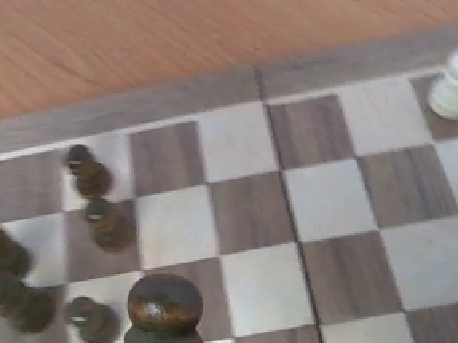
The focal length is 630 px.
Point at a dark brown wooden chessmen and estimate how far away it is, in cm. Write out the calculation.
Pixel: (24, 307)
Edge pixels: (6, 318), (22, 283)
Apparent size = √((22 − 6)² + (318 − 283)²) = 38 px
Physical size ≈ 1.3 cm
Distance = focal length × physical size / apparent size = 630 × 1.3 / 38 = 21.6 cm
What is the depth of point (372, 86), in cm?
25.5
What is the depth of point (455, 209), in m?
0.224
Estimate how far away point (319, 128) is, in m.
0.250
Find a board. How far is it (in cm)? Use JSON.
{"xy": [302, 187], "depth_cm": 23.9}
